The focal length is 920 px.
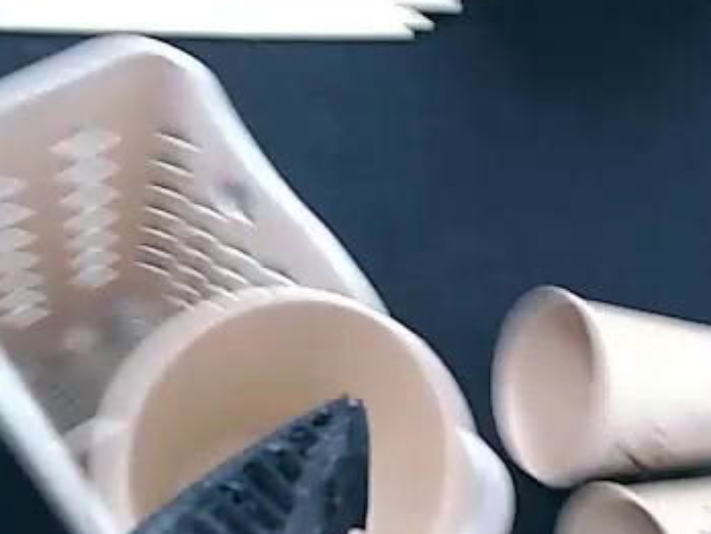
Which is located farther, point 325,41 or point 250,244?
point 325,41

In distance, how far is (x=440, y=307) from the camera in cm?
40.6

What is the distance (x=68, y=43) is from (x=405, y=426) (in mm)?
279

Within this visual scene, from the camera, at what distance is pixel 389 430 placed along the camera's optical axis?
212 millimetres

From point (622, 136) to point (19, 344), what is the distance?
303 mm

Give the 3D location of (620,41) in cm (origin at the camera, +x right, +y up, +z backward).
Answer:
(14.5, 12.3, -49.5)

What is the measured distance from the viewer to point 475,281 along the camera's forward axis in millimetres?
415

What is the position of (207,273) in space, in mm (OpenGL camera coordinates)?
(-46, -2, -296)

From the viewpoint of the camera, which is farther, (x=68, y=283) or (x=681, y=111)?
(x=681, y=111)

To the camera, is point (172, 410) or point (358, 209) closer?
point (172, 410)

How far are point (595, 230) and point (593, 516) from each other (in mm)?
144

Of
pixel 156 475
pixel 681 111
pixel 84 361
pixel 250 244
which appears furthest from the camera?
pixel 681 111

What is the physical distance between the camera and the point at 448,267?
41.5 cm

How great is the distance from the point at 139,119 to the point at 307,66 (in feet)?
0.673

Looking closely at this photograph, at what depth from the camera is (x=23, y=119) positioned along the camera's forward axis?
8.90 inches

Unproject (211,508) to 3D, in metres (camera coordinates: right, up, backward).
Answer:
(-0.016, -0.028, -0.108)

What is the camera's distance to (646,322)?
356 millimetres

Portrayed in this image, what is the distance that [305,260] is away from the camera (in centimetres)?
23.5

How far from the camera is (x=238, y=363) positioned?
209 millimetres

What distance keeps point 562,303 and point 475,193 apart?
0.089 metres

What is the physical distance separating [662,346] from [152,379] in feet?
0.732

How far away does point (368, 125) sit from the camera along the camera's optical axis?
1.435 feet

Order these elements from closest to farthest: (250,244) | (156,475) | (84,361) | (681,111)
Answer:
(156,475) < (250,244) < (84,361) < (681,111)
